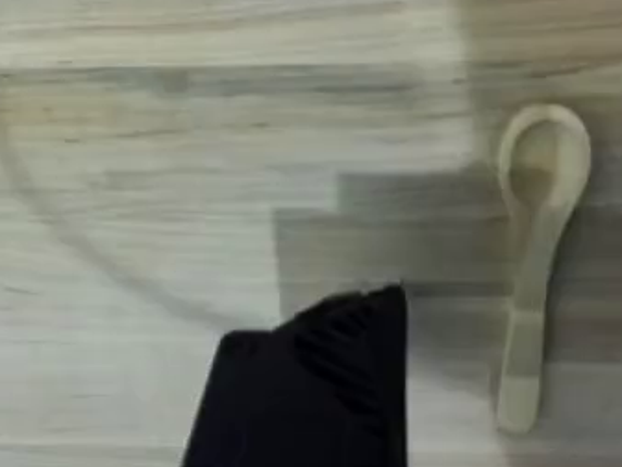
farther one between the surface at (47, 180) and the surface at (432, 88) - The surface at (47, 180)
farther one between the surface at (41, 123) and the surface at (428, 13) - The surface at (41, 123)
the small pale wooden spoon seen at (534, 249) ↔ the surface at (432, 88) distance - 0.056 m
